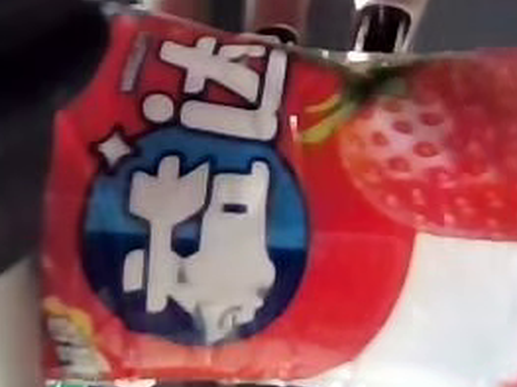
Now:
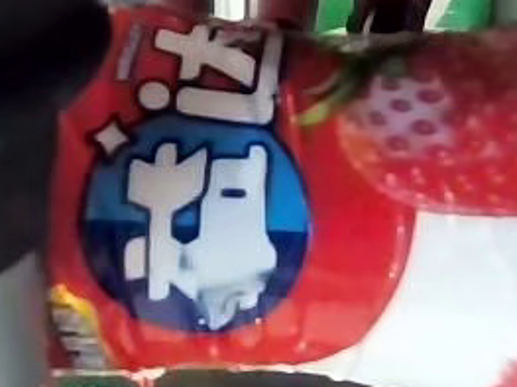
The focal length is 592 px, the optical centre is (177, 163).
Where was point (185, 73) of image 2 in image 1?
moved
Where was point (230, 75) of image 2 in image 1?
moved
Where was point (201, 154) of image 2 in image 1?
moved
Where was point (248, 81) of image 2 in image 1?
moved
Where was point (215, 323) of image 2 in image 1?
moved
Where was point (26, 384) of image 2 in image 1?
on the gripper
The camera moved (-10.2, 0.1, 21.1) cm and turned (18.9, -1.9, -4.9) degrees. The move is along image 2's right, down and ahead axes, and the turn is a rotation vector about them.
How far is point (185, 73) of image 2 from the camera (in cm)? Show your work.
In image 1: it moved, so can't triangulate
Estimated depth: about 9.0 cm
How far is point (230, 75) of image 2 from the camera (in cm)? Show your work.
In image 1: it moved, so can't triangulate
Estimated depth: about 9.0 cm
